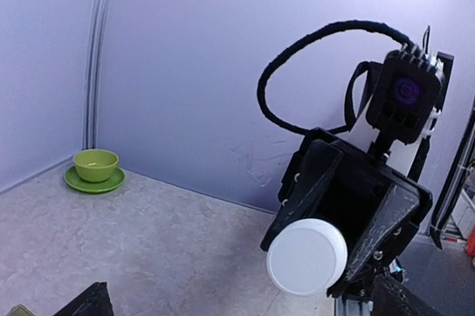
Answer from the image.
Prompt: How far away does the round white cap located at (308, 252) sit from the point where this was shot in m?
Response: 0.11 meters

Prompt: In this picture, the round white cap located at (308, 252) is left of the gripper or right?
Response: right

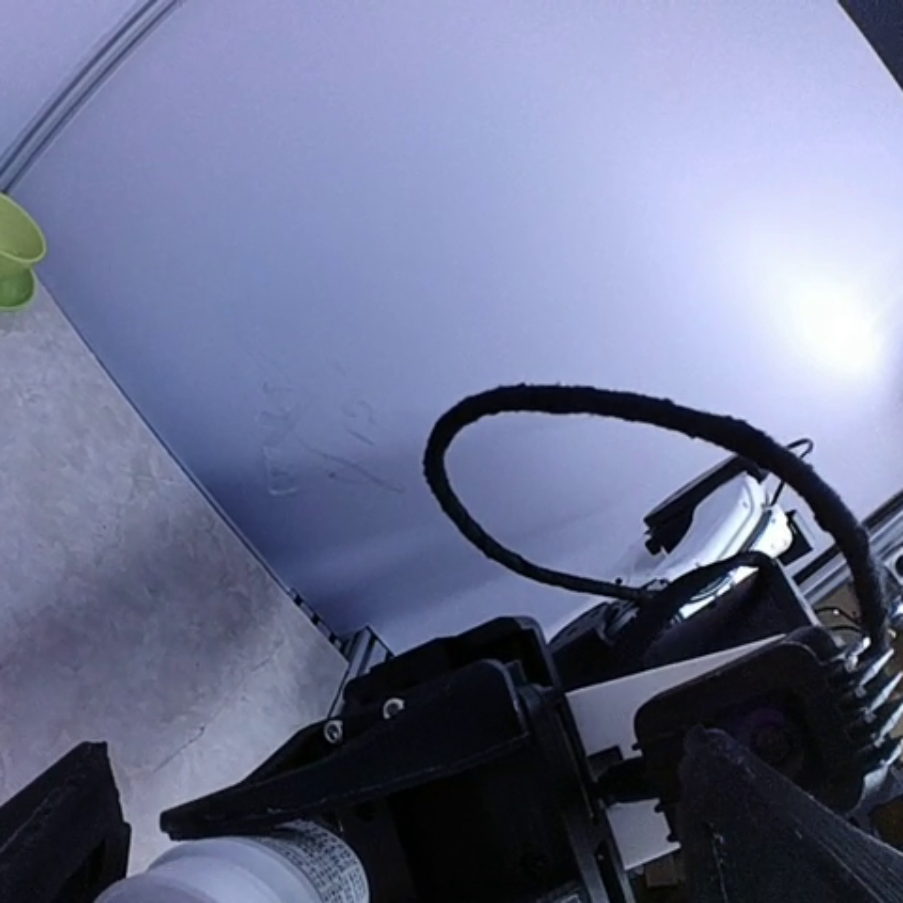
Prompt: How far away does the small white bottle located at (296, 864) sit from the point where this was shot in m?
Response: 0.09 meters

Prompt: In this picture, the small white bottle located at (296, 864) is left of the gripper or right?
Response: left

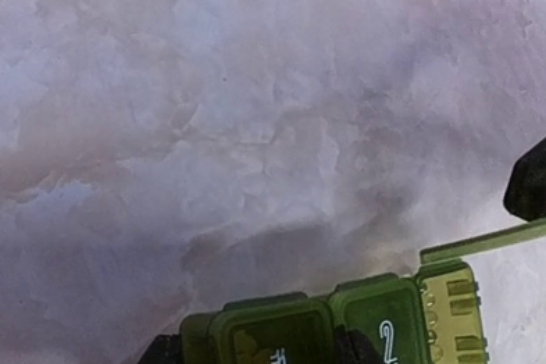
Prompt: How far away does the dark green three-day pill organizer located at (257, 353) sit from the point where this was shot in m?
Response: 0.09 meters

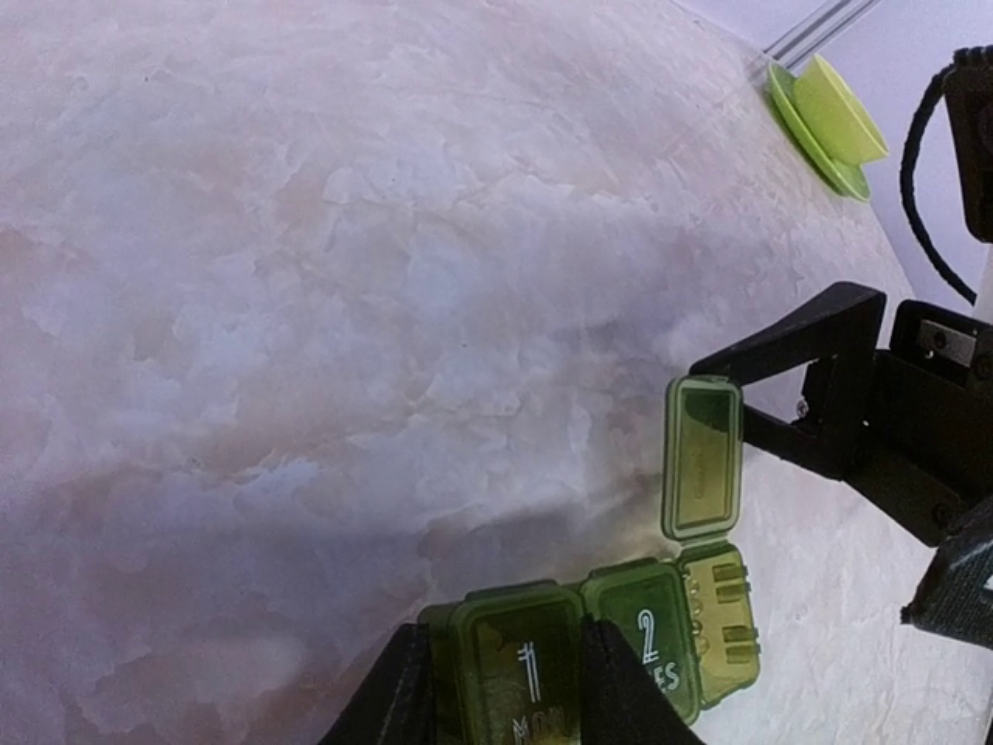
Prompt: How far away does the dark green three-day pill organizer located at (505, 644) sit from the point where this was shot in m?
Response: 0.09 meters

